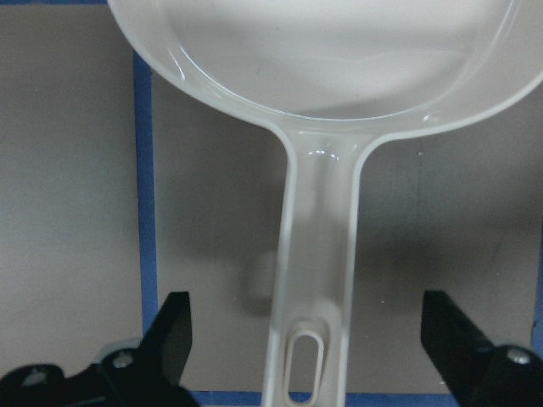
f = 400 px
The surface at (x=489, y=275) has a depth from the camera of 0.23 m.
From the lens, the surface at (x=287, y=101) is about 0.22 m away.
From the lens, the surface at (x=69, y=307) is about 0.24 m away.
